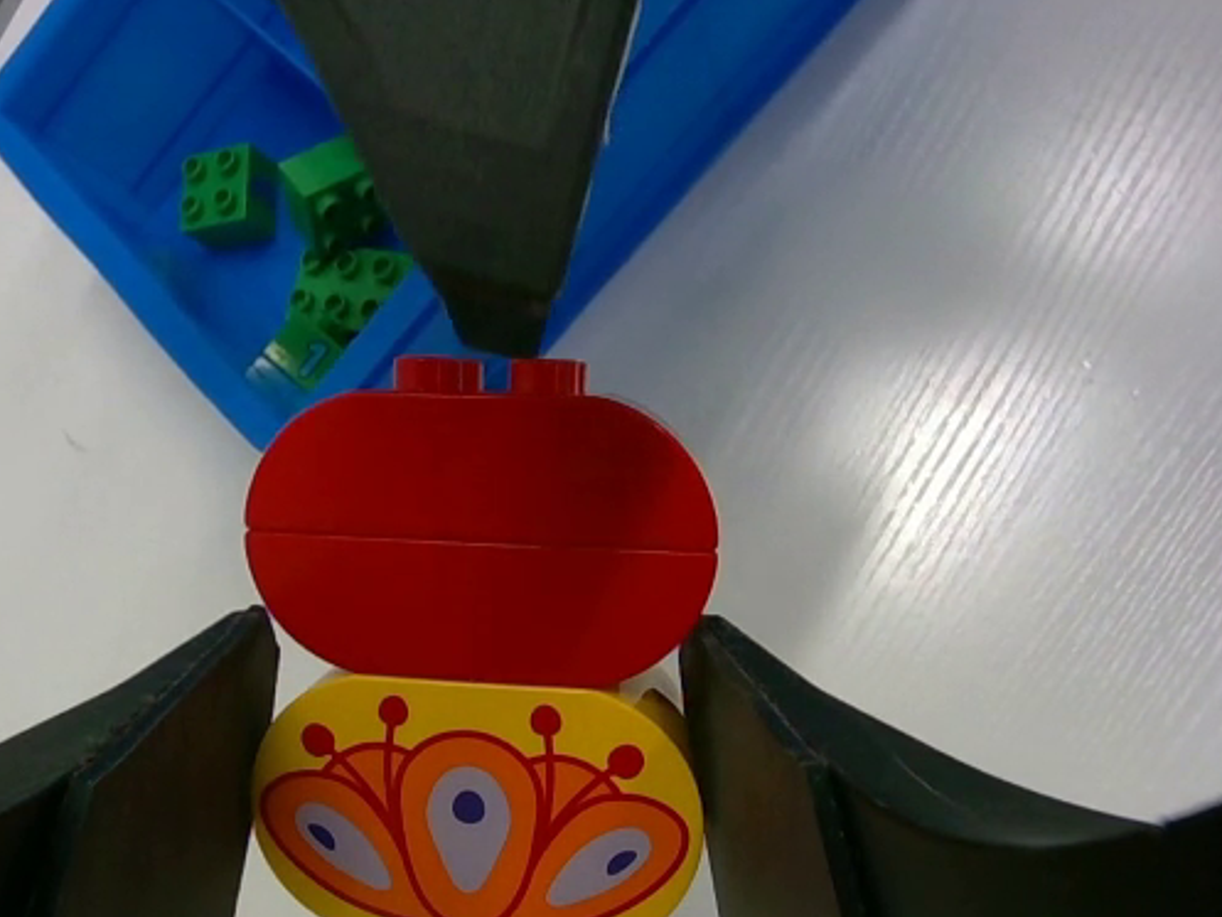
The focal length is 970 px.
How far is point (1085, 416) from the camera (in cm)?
27.0
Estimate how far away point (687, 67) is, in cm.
27.7
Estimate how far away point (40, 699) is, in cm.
39.0
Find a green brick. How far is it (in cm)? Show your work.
Position in the image: (229, 183)
Opposite edges: (228, 148), (228, 247)
Apparent size = 247 - 148 = 99 px
True size ≈ 3.7 cm
Distance = focal length · true size / apparent size = 970 · 3.7 / 99 = 36.3 cm
